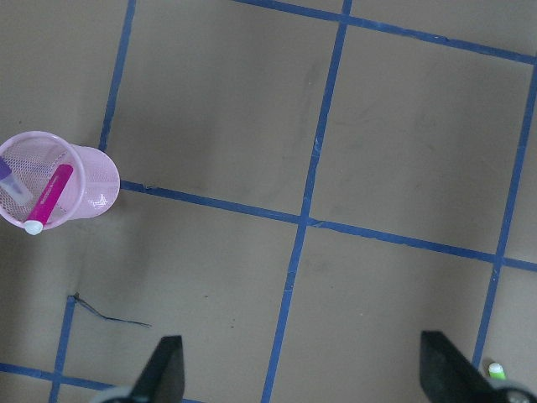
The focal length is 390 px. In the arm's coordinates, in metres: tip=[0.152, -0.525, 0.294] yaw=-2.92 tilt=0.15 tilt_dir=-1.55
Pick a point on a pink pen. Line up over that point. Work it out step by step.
Pink pen: at (42, 211)
Going straight down, the gripper lands at: (275, 262)
Offset right in the image ≈ -0.213 m
Offset up in the image ≈ 0.061 m
Image right, in the arm's axes = (cos(yaw), sin(yaw)) = (cos(-2.92), sin(-2.92)) = (-0.976, -0.220)
Image up, in the arm's axes = (-sin(yaw), cos(yaw)) = (0.220, -0.976)
Move = offset right · image right + offset up · image up = -0.213 · (-0.976, -0.220) + 0.061 · (0.220, -0.976) = (0.221, -0.013) m
New position = tip + move = (0.152, -0.525) + (0.221, -0.013) = (0.373, -0.538) m
Length of the move = √(0.221² + (-0.013)²) = 0.221 m
Lined up before the move (within 0.02 m)? 0.221 ≥ 0.02, so no
